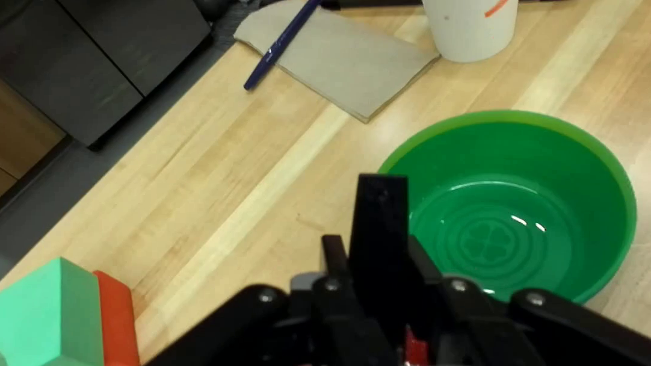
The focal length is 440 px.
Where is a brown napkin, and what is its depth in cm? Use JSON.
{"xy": [349, 61], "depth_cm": 40.1}
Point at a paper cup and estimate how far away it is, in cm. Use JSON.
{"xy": [472, 23], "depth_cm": 31.2}
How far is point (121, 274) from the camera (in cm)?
39.1
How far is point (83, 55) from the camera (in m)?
2.26
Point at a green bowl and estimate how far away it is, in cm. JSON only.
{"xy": [523, 203], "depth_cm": 25.6}
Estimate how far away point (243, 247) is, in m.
0.35
